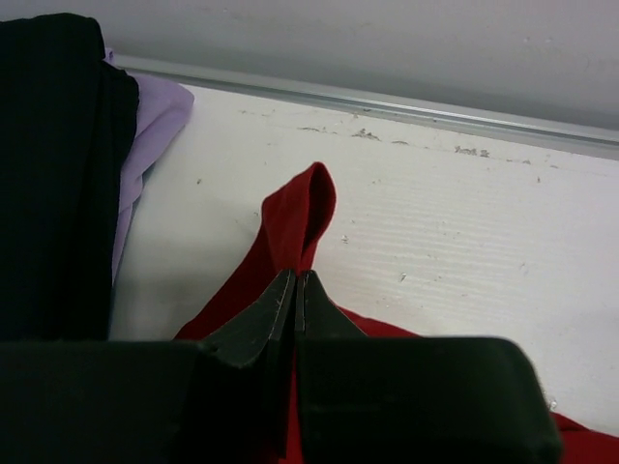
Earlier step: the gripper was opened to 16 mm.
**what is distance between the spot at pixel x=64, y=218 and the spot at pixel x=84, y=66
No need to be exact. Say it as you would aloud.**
Eight centimetres

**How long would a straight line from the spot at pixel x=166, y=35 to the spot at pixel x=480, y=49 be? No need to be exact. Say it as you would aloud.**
Twenty-three centimetres

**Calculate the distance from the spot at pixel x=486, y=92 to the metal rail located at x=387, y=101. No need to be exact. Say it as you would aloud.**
Eight centimetres

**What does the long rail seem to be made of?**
It seems to be made of metal.

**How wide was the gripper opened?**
It was opened to 16 mm.

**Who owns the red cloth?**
Can't tell from the photo.

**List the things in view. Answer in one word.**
Fabrics

